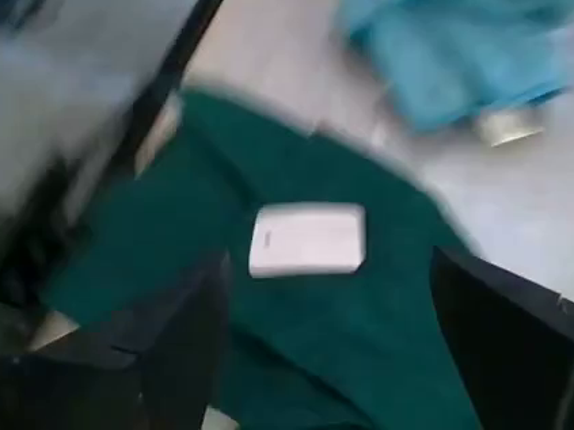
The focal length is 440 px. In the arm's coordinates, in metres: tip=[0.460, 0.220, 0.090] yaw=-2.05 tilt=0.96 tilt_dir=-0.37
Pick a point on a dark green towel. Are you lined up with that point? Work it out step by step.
Dark green towel: at (341, 362)
Going straight down, the gripper lands at: (346, 335)
Gap right in the picture ≈ -0.003 m
Gap up in the picture ≈ -0.010 m
Picture right, in the arm's axes = (cos(yaw), sin(yaw)) = (cos(-2.05), sin(-2.05)) = (-0.461, -0.887)
Picture up, in the arm's axes = (-sin(yaw), cos(yaw)) = (0.887, -0.461)
Move = gap right * picture right + gap up * picture up = -0.003 * (-0.461, -0.887) + (-0.010) * (0.887, -0.461) = (-0.007, 0.007) m
New position = tip + move = (0.460, 0.220) + (-0.007, 0.007) = (0.453, 0.227) m
Distance to move = sqrt((-0.007)^2 + 0.007^2) = 0.010 m
Lined up (within 0.02 m)? 0.010 < 0.02, so yes
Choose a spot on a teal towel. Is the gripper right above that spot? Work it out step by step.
Teal towel: at (452, 15)
Going straight down, the gripper lands at: (346, 335)
Gap right in the picture ≈ 0.065 m
Gap up in the picture ≈ 0.155 m
Picture right, in the arm's axes = (cos(yaw), sin(yaw)) = (cos(-2.05), sin(-2.05)) = (-0.461, -0.887)
Picture up, in the arm's axes = (-sin(yaw), cos(yaw)) = (0.887, -0.461)
Move = gap right * picture right + gap up * picture up = 0.065 * (-0.461, -0.887) + 0.155 * (0.887, -0.461) = (0.108, -0.129) m
New position = tip + move = (0.460, 0.220) + (0.108, -0.129) = (0.568, 0.091) m
Distance to move = sqrt(0.108^2 + (-0.129)^2) = 0.168 m
Lined up (within 0.02 m)? 0.168 >= 0.02, so no
